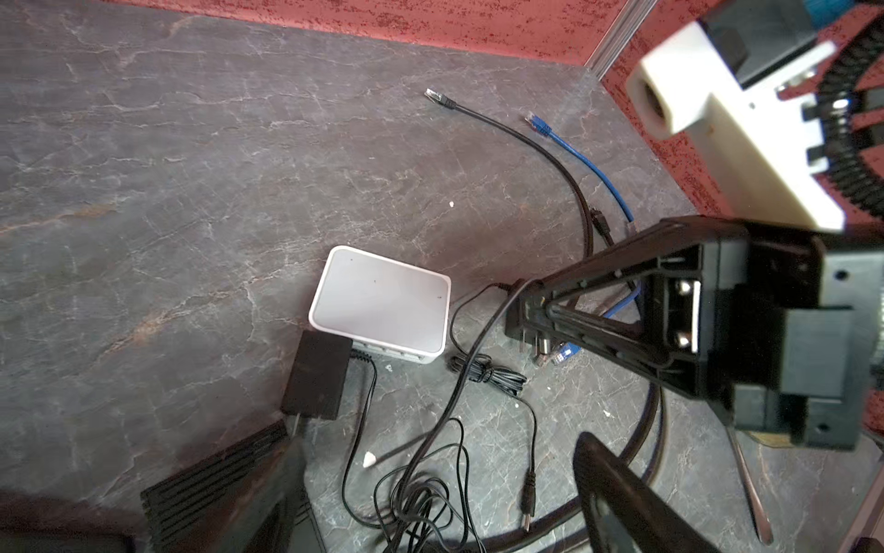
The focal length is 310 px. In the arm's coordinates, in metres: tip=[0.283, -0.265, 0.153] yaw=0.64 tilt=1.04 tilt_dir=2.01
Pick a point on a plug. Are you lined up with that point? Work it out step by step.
Plug: at (528, 497)
Spot straight below the gripper: (368, 466)
Offset right in the picture ≈ 0.119 m
Offset up in the picture ≈ -0.020 m
Picture right, in the arm's axes = (cos(yaw), sin(yaw)) = (cos(0.64), sin(0.64)) = (0.802, 0.597)
Picture up, in the arm's axes = (-sin(yaw), cos(yaw)) = (-0.597, 0.802)
Move = offset right × picture right + offset up × picture up = 0.119 × (0.802, 0.597) + (-0.020) × (-0.597, 0.802) = (0.107, 0.055) m
New position = tip + move = (0.283, -0.265) + (0.107, 0.055) = (0.390, -0.210) m
Length of the move = √(0.107² + 0.055²) = 0.120 m
Lined up (within 0.02 m)? 0.120 ≥ 0.02, so no
